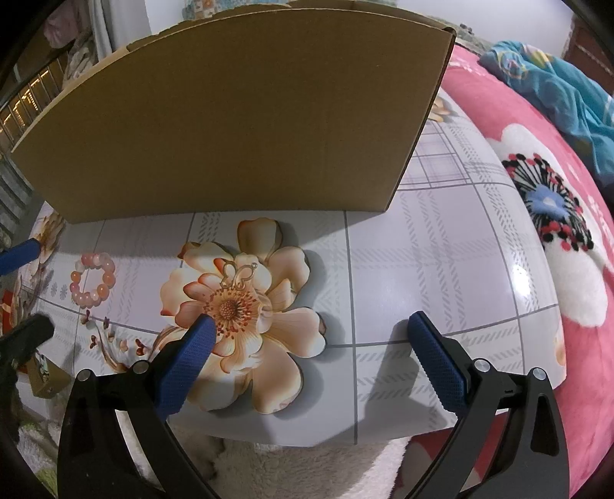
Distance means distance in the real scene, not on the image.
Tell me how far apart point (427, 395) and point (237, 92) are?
15.4cm

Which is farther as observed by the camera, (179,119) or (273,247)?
(273,247)

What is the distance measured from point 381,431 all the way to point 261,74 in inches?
6.18

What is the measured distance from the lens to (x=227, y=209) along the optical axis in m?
0.139

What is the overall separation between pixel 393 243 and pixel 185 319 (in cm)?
12.4

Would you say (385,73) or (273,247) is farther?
(273,247)

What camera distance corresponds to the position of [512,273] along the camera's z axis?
0.339 feet

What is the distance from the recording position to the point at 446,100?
19.6cm

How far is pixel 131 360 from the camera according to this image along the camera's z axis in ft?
0.317

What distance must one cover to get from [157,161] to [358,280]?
4.83 inches

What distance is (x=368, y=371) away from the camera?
10.1cm

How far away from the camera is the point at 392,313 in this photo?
0.112 metres

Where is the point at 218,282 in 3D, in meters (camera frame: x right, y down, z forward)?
(-0.052, 0.017, 0.121)

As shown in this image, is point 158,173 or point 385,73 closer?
point 385,73

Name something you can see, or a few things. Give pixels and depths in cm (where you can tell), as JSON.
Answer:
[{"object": "pink flowered blanket", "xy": [578, 288]}, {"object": "flower-print tabletop", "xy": [422, 268], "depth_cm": 12.0}, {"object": "pink bead bracelet", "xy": [103, 289]}, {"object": "open cardboard box", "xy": [230, 134], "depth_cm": 8.6}, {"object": "small tan box", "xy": [42, 376]}, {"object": "blue cloth", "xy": [556, 84]}]

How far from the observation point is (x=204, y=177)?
4.32 inches

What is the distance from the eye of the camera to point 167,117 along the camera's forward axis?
7.2 cm

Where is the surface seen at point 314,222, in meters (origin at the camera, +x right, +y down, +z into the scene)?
(0.000, -0.018, 0.138)
